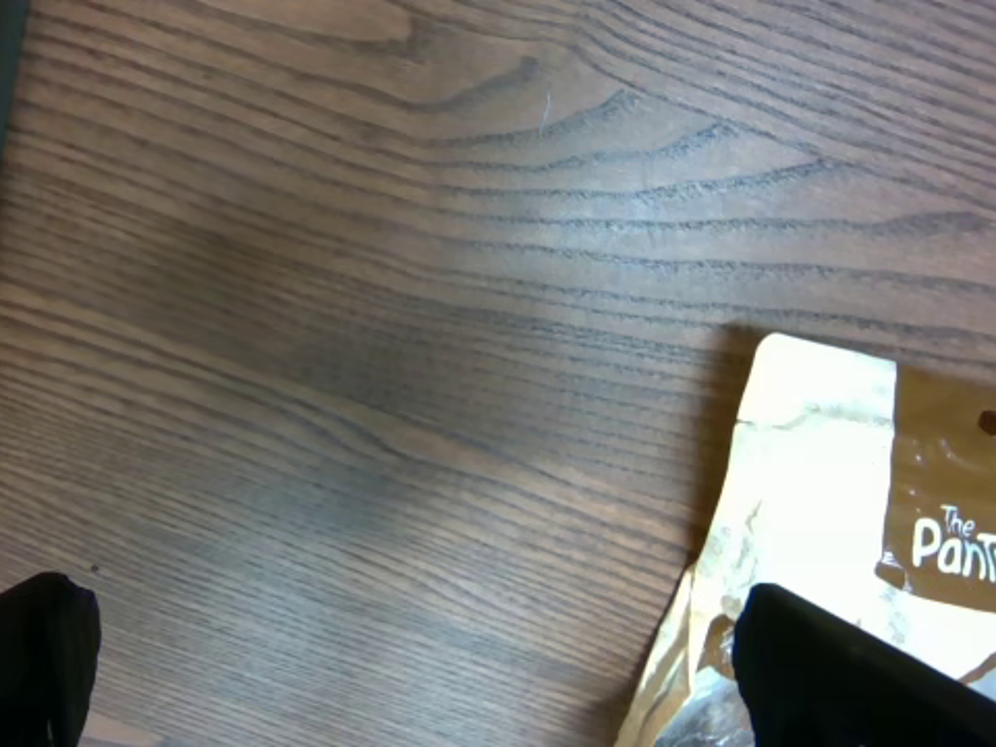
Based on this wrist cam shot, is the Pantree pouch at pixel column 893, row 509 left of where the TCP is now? No.
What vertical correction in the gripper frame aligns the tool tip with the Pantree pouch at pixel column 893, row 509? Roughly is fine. 5 cm down.
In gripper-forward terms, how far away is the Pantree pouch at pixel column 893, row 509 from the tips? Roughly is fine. Approx. 9 cm.
